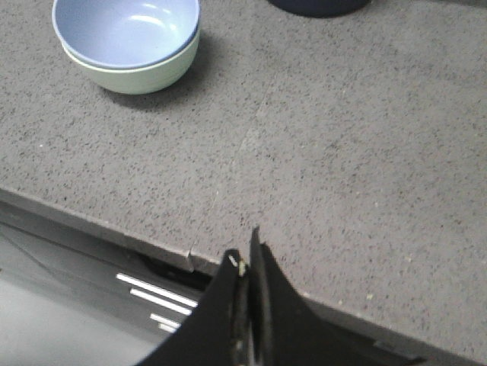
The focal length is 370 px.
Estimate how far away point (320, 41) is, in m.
0.440
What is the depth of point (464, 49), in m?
0.432
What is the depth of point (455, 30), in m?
0.451
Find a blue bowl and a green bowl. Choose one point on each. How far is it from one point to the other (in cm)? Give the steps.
Blue bowl: at (125, 31), depth ≈ 41.8 cm
Green bowl: at (148, 72), depth ≈ 33.9 cm
Gap across the image ≈ 8.0 cm
Depth gap = 41.8 − 33.9 = 7.9 cm
Distance = √(gap across the image² + depth gap²) = √(8.0² + 7.9²) = 11.2 cm
